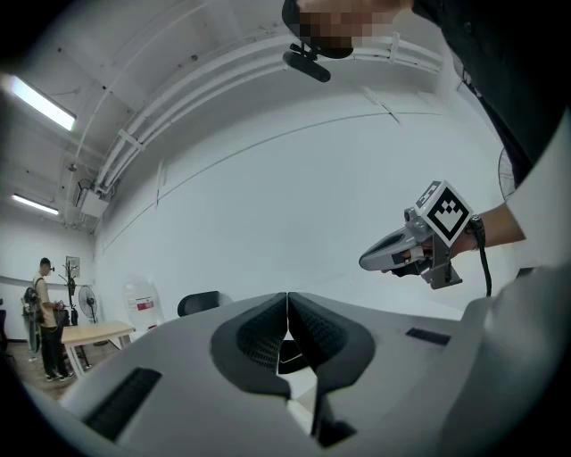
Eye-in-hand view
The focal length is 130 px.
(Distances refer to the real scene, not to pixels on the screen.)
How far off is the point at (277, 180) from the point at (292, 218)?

28.8 cm

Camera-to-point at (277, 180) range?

87.5 cm

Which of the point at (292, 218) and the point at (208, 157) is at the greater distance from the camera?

the point at (208, 157)

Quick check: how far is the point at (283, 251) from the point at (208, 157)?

113.8 cm

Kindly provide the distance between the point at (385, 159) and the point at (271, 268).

103.4 cm

